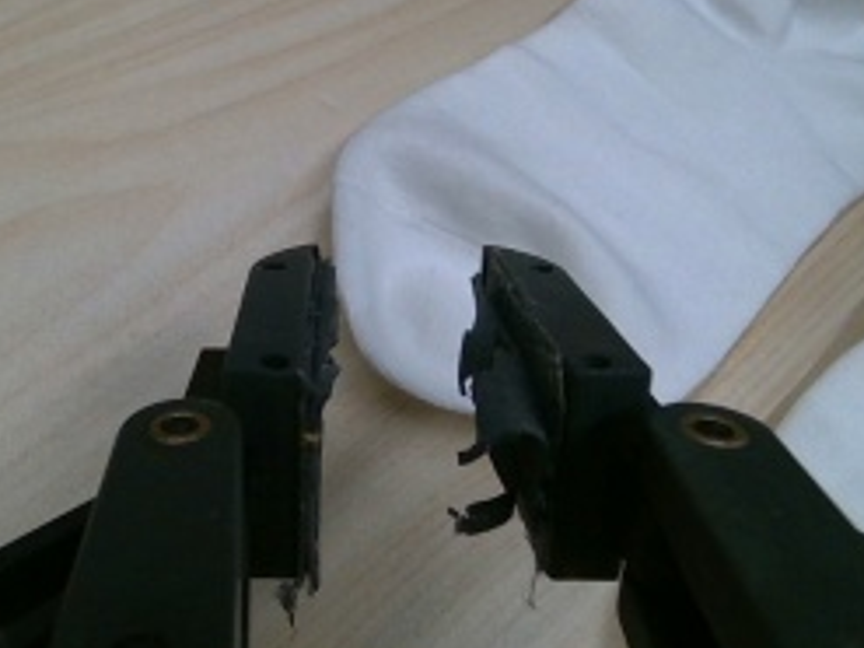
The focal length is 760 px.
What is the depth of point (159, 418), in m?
0.068
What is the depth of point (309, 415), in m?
0.073
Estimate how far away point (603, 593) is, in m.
0.126
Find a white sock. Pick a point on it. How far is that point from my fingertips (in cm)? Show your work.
Where the fingertips would meet: at (400, 324), depth ≈ 11.4 cm
White sock: at (652, 145), depth ≈ 18.1 cm
Ahead = object depth - fingertip depth = 18.1 - 11.4 = 6.7 cm
Right of the fingertips ≈ 6.6 cm
Down from the fingertips ≈ -3.8 cm
Total distance = √(ahead² + right² + down²) = √(6.7² + 6.6² + (-3.8)²) = 10.1 cm
